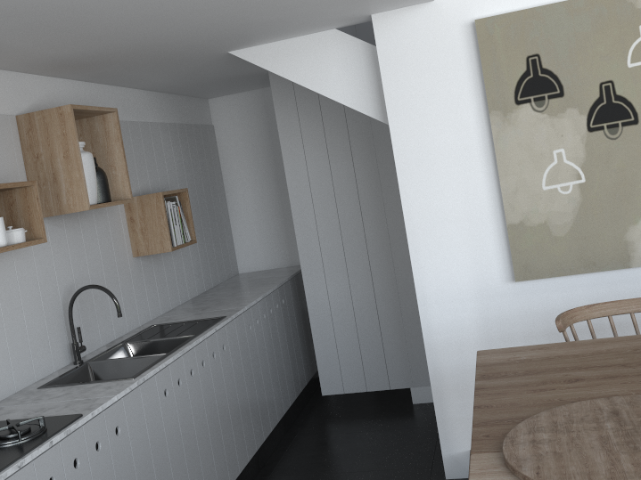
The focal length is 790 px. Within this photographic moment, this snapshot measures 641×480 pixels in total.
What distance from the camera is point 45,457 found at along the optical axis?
2471mm

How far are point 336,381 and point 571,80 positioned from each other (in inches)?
102

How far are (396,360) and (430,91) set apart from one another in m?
2.06

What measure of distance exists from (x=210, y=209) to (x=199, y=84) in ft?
3.46

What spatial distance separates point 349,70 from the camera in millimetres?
3965

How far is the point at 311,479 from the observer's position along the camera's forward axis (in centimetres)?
420

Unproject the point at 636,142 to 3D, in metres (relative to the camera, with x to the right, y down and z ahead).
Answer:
(1.38, -0.43, 3.52)

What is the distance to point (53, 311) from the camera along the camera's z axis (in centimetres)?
363

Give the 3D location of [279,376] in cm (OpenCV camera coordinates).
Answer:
(-26, 86, 500)

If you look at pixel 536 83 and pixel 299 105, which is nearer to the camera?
pixel 536 83

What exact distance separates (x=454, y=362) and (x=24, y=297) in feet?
6.65

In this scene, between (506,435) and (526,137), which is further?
(526,137)

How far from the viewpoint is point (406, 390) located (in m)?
5.50

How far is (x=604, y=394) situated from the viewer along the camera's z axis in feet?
7.05

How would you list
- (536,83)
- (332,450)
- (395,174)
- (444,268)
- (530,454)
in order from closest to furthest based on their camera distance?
1. (530,454)
2. (536,83)
3. (444,268)
4. (332,450)
5. (395,174)

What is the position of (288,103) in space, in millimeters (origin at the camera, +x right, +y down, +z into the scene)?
(-213, -891, 5109)

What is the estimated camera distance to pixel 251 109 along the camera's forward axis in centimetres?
606

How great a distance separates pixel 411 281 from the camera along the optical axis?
509cm

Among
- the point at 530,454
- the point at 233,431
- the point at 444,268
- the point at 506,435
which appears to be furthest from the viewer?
the point at 233,431

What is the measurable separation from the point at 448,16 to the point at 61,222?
210cm

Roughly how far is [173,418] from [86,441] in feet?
2.37

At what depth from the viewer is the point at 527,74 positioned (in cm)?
358

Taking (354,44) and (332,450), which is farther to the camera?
(332,450)
